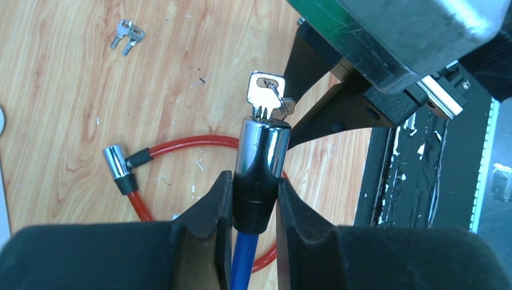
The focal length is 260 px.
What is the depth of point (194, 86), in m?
0.34
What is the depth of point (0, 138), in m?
0.33
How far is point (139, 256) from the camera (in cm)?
3.2
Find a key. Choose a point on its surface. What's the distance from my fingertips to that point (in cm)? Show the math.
Where the fingertips would meet: pixel (259, 180), depth: about 14.9 cm
Key: pixel (125, 25), depth: about 33.8 cm
Ahead = object depth - fingertip depth = 33.8 - 14.9 = 18.9 cm
Right of the fingertips: about -17.7 cm
Down from the fingertips: about -17.8 cm
Total distance = sqrt(ahead^2 + right^2 + down^2) = sqrt(18.9^2 + (-17.7)^2 + (-17.8)^2) = 31.4 cm
